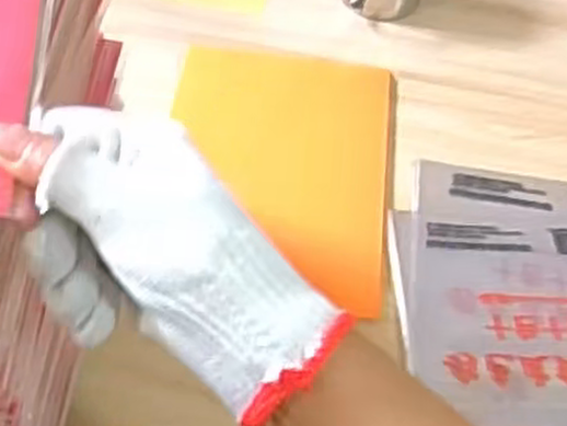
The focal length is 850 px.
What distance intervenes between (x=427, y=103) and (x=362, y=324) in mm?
284

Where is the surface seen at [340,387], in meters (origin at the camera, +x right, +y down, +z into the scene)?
(0.018, 0.057, 0.288)

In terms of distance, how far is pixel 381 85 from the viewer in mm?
862

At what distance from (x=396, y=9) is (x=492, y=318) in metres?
0.40

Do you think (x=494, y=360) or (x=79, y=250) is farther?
(x=494, y=360)

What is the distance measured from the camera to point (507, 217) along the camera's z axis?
30.88 inches

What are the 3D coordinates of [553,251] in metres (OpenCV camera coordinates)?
(0.229, 0.032, 0.762)

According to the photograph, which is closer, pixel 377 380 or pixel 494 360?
pixel 377 380

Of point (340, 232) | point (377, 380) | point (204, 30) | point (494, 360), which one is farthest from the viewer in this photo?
point (204, 30)

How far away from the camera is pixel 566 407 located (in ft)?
2.18

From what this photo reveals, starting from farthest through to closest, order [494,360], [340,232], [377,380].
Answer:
1. [340,232]
2. [494,360]
3. [377,380]

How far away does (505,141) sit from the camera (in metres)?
0.84

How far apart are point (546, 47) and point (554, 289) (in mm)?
324

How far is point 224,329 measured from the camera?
0.939 ft

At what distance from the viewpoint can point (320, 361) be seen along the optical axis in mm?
286

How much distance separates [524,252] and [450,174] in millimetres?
101

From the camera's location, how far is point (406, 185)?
796 millimetres

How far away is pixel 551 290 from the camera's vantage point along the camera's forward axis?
734mm

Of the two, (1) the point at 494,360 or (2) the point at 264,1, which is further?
(2) the point at 264,1

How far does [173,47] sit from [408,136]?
0.868 ft

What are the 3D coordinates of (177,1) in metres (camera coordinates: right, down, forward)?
(-0.119, -0.239, 0.944)

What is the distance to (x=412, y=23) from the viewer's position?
3.197 feet

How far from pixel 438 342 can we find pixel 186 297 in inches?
17.19
